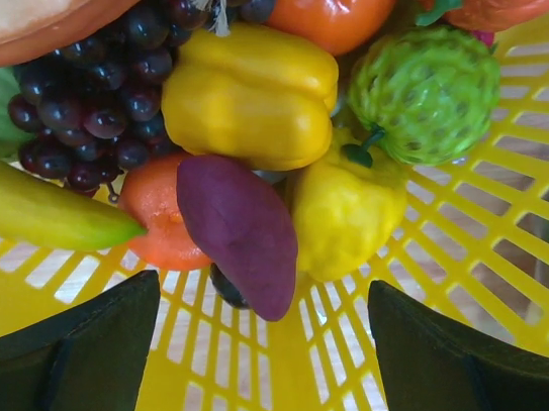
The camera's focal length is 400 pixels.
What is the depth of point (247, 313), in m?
0.28
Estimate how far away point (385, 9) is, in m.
0.20
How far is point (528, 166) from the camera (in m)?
0.18
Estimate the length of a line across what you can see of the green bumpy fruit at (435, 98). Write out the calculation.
Physical size ≈ 7.3 cm
Endpoints: (379, 42), (478, 141)
Size in the image = √((478 - 379)² + (141 - 42)²) = 140 px
